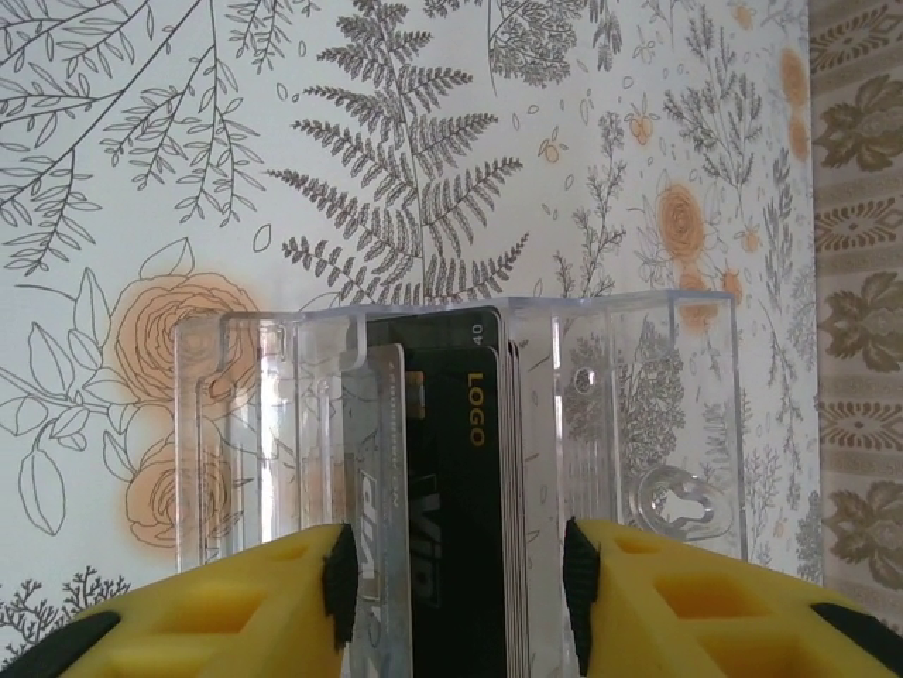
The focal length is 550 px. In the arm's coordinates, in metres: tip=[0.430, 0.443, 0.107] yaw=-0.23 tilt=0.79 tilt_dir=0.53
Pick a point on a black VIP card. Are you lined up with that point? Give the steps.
Black VIP card: at (453, 438)
Where the gripper would land if it went straight down: (287, 480)
Error right in the picture ≈ 0.013 m
Error up in the picture ≈ 0.016 m
Picture right, in the arm's axes = (cos(yaw), sin(yaw)) = (cos(-0.23), sin(-0.23)) = (0.974, -0.228)
Picture up, in the arm's axes = (-sin(yaw), cos(yaw)) = (0.228, 0.974)
Move = error right × picture right + error up × picture up = 0.013 × (0.974, -0.228) + 0.016 × (0.228, 0.974) = (0.016, 0.013) m
New position = tip + move = (0.430, 0.443) + (0.016, 0.013) = (0.446, 0.456) m
Distance to move = √(0.016² + 0.013²) = 0.021 m
Lined up (within 0.02 m)? 0.021 ≥ 0.02, so no
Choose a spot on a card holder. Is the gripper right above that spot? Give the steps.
Card holder: at (622, 403)
Where the gripper would land if it went straight down: (287, 480)
Error right in the picture ≈ 0.151 m
Error up in the picture ≈ 0.017 m
Picture right, in the arm's axes = (cos(yaw), sin(yaw)) = (cos(-0.23), sin(-0.23)) = (0.974, -0.228)
Picture up, in the arm's axes = (-sin(yaw), cos(yaw)) = (0.228, 0.974)
Move = error right × picture right + error up × picture up = 0.151 × (0.974, -0.228) + 0.017 × (0.228, 0.974) = (0.151, -0.018) m
New position = tip + move = (0.430, 0.443) + (0.151, -0.018) = (0.581, 0.425) m
Distance to move = √(0.151² + (-0.018)²) = 0.152 m
Lined up (within 0.02 m)? 0.152 ≥ 0.02, so no
